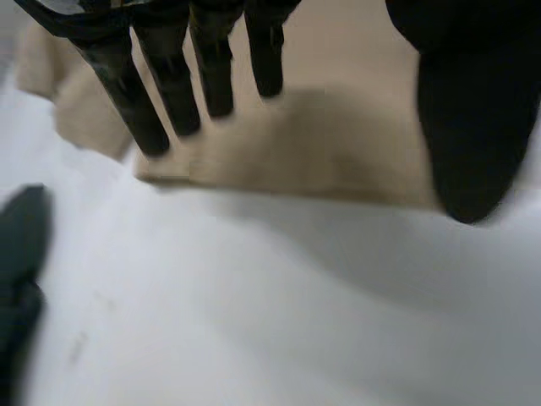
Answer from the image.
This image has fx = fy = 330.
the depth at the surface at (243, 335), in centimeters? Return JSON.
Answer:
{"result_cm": 19.3}
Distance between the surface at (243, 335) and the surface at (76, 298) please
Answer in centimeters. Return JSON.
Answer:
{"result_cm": 18.1}
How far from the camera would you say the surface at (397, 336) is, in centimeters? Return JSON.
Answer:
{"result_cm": 15.2}
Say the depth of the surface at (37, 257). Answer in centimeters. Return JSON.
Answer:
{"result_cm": 32.3}
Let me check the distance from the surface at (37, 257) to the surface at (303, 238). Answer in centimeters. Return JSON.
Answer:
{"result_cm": 28.3}
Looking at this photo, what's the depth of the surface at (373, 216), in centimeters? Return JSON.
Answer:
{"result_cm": 17.5}
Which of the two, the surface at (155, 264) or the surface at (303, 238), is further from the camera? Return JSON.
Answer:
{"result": "surface at (155, 264)"}
